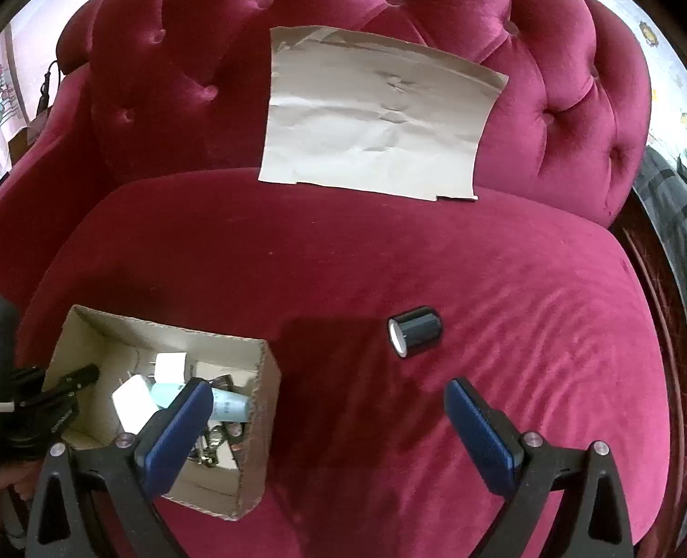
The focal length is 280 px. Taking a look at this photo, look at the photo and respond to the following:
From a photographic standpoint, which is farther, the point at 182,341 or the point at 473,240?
the point at 473,240

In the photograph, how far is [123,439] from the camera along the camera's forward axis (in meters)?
0.06

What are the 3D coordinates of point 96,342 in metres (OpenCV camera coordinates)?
(-0.258, 0.062, 0.206)

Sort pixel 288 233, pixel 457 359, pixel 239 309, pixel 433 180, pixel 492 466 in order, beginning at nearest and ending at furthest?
pixel 492 466 → pixel 457 359 → pixel 239 309 → pixel 288 233 → pixel 433 180

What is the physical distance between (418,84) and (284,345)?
35.4 cm

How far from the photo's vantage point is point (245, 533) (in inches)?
5.67

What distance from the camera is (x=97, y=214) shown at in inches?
14.30

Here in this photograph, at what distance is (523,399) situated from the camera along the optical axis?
0.699 ft

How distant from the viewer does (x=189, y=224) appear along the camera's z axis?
33.0 cm

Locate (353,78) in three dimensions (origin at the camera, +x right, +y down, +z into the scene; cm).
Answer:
(1.7, -26.3, 30.2)

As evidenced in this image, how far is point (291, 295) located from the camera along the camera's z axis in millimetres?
271

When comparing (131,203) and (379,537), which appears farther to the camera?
(131,203)

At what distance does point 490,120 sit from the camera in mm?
327

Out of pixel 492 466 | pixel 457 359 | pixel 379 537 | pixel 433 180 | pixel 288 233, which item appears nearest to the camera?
pixel 492 466

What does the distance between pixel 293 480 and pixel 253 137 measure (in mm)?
440

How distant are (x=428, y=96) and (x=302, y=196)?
0.726 feet

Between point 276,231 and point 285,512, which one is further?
point 276,231

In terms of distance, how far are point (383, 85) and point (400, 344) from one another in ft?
1.05

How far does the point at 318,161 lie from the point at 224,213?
0.15 metres

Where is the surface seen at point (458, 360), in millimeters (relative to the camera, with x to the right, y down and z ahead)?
(106, 73, 237)

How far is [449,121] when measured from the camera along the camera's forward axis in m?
0.34

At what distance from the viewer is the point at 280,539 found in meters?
0.14

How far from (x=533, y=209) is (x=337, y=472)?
1.483 feet
